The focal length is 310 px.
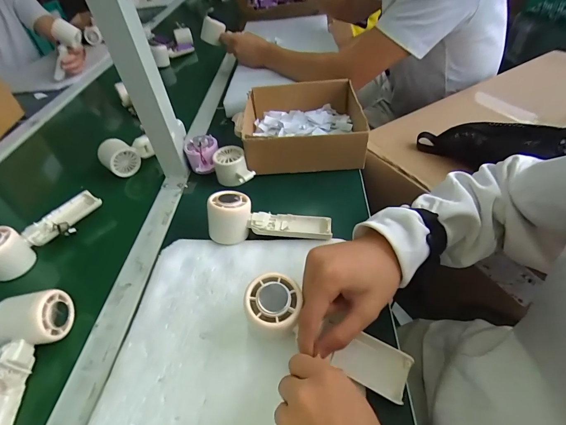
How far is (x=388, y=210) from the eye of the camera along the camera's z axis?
335 millimetres

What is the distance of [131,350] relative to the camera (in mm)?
329

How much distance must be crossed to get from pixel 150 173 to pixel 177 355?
38.9 cm

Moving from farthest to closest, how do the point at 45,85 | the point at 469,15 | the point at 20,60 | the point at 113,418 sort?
1. the point at 20,60
2. the point at 45,85
3. the point at 469,15
4. the point at 113,418

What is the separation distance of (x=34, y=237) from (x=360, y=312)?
17.97 inches

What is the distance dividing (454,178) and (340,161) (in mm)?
181

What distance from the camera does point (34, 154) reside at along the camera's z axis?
79.8cm

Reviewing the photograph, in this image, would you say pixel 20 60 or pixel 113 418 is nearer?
pixel 113 418

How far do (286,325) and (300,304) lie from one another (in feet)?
0.075

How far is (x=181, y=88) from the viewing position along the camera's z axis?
1097 mm

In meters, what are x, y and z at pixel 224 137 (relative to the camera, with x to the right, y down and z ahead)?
(-0.143, -0.186, 0.774)

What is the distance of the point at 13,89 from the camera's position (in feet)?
3.500

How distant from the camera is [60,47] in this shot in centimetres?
84.3

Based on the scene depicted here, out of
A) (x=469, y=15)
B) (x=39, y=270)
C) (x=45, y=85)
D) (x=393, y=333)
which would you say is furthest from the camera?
(x=45, y=85)

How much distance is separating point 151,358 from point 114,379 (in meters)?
0.037

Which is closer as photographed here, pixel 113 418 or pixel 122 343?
pixel 113 418

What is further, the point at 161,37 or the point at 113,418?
the point at 161,37

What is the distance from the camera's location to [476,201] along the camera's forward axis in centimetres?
34.9

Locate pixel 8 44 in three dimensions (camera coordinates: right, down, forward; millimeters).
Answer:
(-896, -550, 1023)

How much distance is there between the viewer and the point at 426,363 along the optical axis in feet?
1.372

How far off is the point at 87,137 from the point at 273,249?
0.914 m

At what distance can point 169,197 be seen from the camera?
20.43 inches

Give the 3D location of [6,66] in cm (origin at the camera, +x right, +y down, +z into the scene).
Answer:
(-91.8, -48.5, 104.2)
